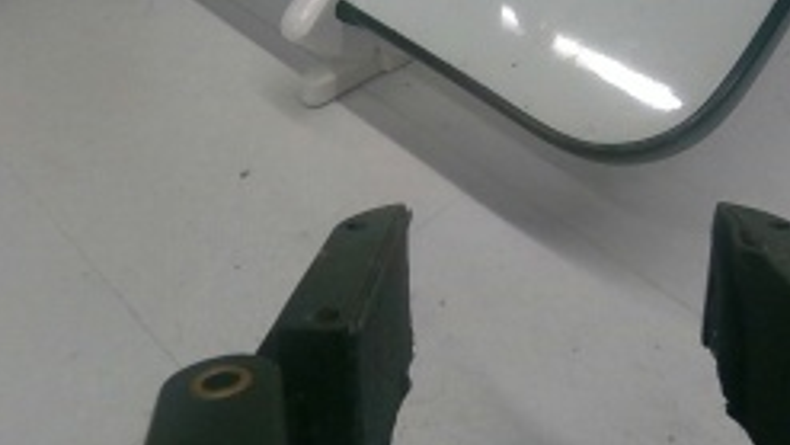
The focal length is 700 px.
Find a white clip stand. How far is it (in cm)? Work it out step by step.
Pixel: (356, 56)
Edges: (291, 4), (359, 85)
Span in the image = √((359 − 291)² + (85 − 4)²) = 106 px
Real span ≈ 3.2 cm
Depth = focal length × real span ÷ span in the image = 700 × 3.2 ÷ 106 = 21.1 cm
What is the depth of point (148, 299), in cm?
16.8
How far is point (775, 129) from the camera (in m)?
0.209
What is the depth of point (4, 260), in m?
0.175
